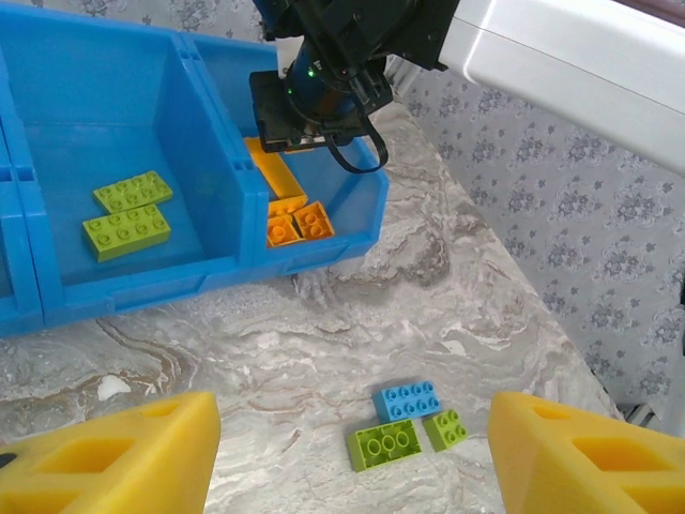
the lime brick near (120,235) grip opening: 35 millimeters
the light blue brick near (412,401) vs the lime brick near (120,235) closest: the lime brick
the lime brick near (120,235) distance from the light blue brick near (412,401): 308 millimeters
